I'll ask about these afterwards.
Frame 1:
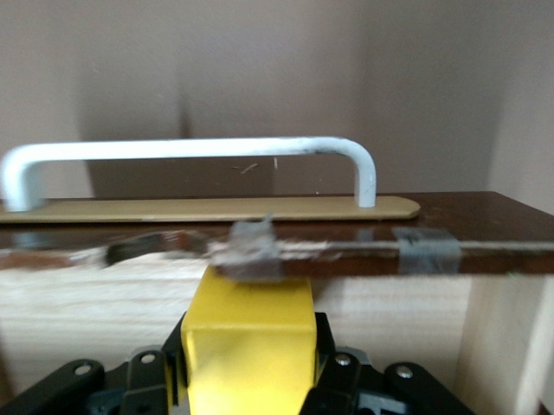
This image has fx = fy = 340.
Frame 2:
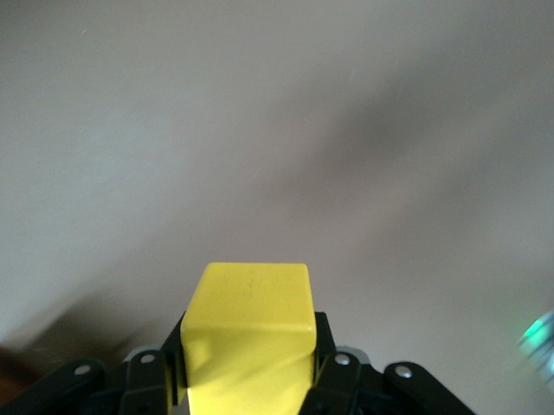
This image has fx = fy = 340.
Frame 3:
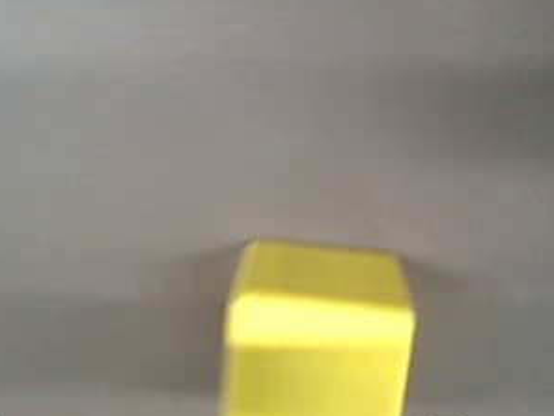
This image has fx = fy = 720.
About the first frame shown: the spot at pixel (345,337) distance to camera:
20.8 centimeters
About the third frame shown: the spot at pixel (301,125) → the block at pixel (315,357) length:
7.4 centimeters
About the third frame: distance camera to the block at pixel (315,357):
20.4 centimeters
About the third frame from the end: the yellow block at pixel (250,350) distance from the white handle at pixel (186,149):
8.2 centimeters
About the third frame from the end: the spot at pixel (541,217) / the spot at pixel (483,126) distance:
17.3 centimeters
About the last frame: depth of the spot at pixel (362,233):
24.2 centimeters
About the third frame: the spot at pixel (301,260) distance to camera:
23.0 centimeters
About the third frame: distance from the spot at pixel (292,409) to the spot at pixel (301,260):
4.7 centimeters
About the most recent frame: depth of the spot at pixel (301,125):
23.2 centimeters
